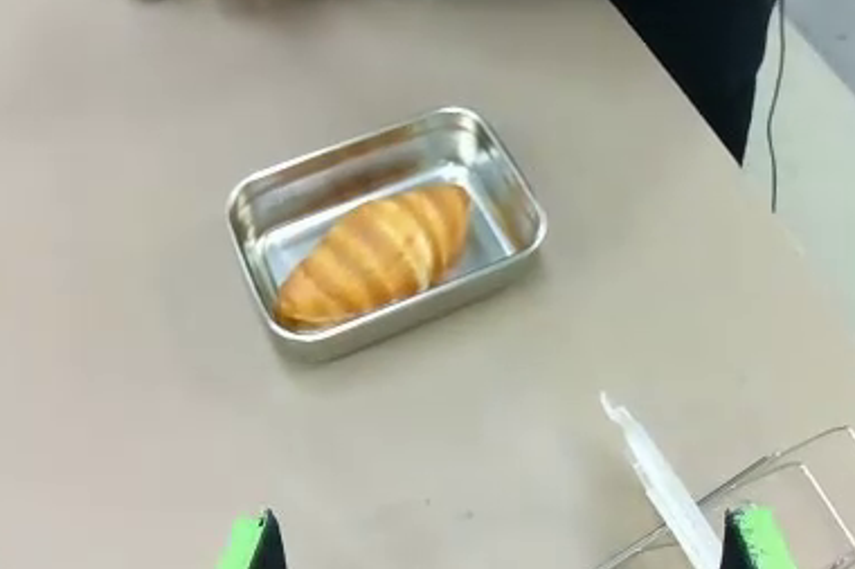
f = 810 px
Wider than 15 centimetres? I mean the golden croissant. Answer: No
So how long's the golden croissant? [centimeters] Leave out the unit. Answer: 13.1
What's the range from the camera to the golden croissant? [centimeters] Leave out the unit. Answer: 51.0
